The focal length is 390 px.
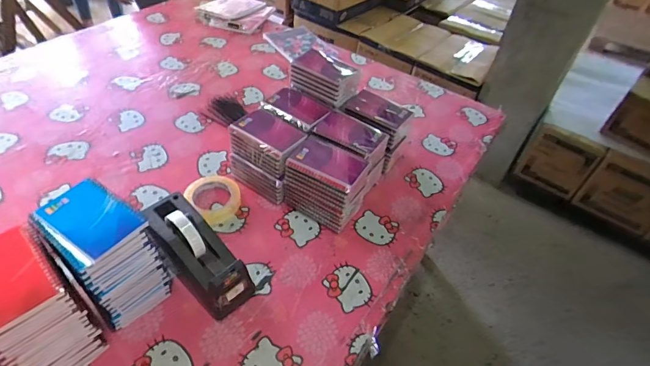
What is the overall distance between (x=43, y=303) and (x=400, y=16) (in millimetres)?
2214

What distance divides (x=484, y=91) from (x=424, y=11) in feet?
2.813

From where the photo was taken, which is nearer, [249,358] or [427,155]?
[249,358]

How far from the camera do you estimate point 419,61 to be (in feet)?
6.229

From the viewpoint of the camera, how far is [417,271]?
1.614 meters

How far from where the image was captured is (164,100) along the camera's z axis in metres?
0.982

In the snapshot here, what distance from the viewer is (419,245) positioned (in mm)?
731

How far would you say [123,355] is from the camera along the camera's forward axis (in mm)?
559

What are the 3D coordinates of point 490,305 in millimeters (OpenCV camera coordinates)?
(736, 543, 1715)

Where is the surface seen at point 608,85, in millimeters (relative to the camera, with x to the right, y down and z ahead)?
(1488, -509, 2031)

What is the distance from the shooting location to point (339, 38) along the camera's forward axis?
2134 millimetres

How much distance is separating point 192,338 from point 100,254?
186 millimetres

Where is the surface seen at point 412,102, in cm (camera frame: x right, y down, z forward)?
(24.6, -22.5, 108.4)

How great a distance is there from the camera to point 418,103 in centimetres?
107.2

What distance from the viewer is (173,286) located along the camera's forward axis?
0.632 meters

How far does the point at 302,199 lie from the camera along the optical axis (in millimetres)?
741

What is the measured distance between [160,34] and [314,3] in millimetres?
1118

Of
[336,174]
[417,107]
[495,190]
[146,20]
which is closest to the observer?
[336,174]

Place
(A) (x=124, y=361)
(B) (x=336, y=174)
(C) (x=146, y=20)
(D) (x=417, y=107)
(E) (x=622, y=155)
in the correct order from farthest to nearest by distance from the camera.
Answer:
(E) (x=622, y=155)
(C) (x=146, y=20)
(D) (x=417, y=107)
(B) (x=336, y=174)
(A) (x=124, y=361)

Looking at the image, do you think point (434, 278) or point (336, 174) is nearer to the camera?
point (336, 174)

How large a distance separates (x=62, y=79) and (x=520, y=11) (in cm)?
169.2

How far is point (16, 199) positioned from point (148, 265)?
0.386 metres

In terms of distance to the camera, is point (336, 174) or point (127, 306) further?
point (336, 174)
